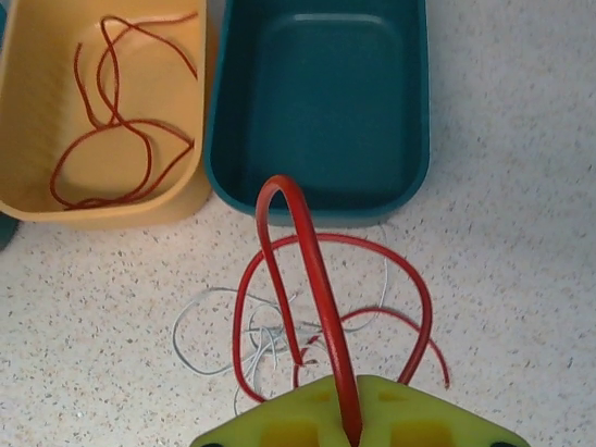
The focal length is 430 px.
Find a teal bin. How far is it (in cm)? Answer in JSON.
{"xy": [320, 99], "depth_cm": 39.3}
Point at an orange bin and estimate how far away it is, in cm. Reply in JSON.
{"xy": [59, 11], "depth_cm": 38.4}
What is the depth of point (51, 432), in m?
0.316
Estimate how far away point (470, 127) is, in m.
0.386
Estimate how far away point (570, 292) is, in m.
0.341
